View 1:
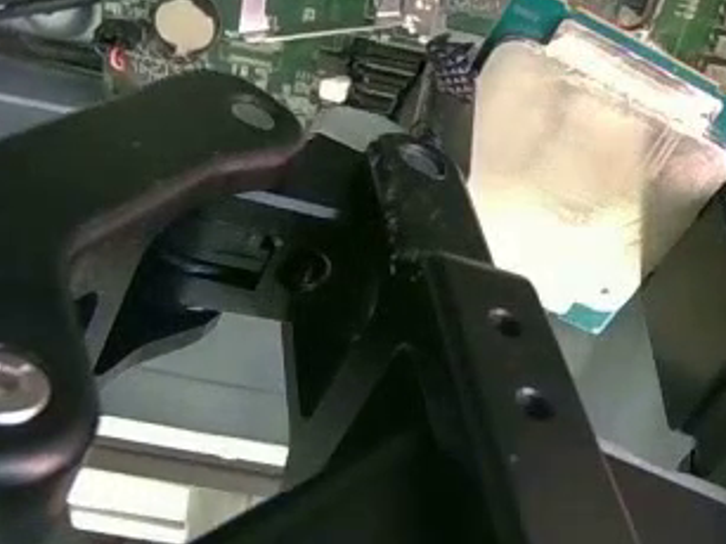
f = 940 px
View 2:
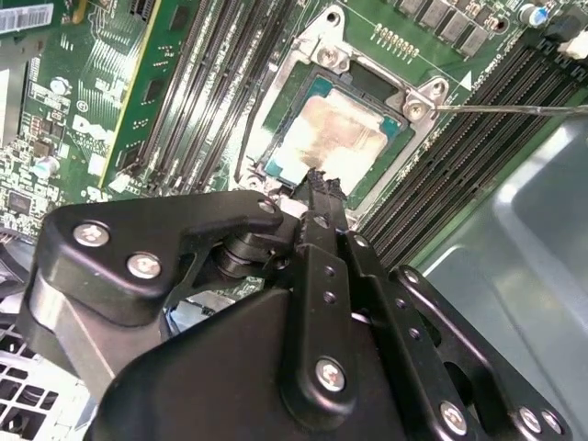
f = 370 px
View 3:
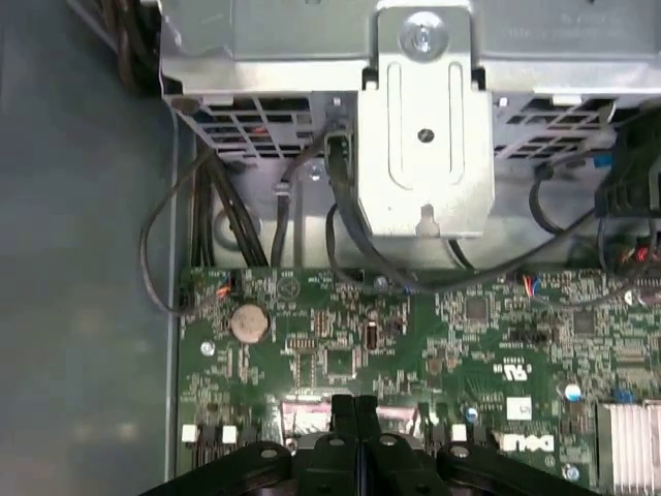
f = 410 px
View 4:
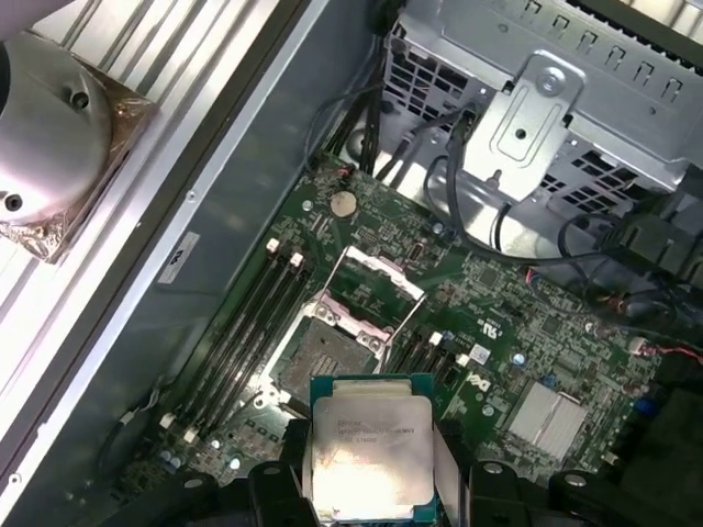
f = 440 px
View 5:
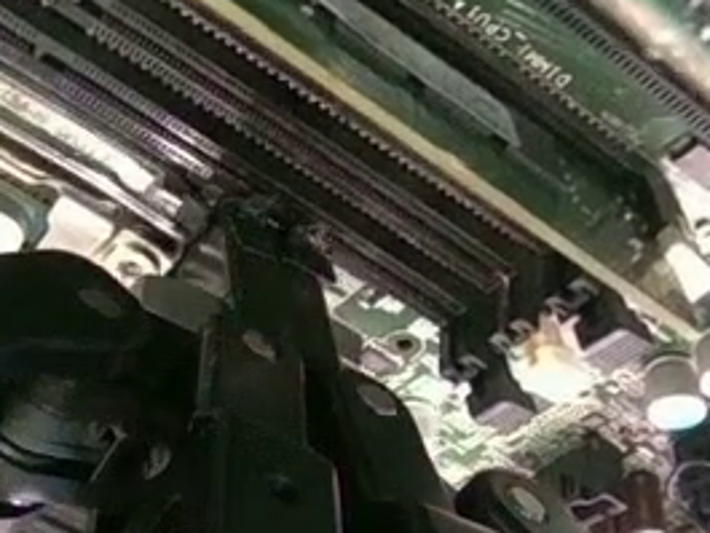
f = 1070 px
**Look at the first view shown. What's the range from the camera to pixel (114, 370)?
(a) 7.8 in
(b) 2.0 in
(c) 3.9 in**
c

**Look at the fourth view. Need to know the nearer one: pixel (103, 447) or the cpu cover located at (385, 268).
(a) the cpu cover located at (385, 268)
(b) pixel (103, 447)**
b

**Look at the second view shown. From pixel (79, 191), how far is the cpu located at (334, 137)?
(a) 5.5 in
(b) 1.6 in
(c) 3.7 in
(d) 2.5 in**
a

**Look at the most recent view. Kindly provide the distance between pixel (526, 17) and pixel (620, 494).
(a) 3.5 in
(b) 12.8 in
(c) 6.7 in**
a

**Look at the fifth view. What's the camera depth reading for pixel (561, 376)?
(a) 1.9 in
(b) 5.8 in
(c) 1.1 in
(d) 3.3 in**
b

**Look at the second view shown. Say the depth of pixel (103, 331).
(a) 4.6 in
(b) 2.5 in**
b

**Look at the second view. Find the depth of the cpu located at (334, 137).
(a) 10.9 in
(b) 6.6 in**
b

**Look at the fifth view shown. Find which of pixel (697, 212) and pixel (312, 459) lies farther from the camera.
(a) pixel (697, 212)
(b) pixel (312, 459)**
a

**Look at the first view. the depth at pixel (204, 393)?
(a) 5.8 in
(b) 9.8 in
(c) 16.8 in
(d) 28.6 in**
b

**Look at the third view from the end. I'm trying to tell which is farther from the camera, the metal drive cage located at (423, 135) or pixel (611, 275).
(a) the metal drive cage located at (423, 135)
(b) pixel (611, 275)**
b

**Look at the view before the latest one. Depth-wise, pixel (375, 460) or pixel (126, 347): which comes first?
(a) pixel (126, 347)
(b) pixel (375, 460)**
b

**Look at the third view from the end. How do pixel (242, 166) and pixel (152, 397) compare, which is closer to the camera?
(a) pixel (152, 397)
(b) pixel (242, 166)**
a

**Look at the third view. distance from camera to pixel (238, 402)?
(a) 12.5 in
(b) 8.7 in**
b

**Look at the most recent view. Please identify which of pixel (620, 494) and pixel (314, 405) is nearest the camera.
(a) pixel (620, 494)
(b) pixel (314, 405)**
b

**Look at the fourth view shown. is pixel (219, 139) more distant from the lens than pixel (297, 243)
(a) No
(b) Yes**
a

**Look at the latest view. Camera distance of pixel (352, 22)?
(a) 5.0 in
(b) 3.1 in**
a

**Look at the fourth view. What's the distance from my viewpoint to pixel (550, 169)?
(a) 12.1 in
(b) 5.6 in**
a

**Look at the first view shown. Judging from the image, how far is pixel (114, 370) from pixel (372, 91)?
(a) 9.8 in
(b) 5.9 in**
a

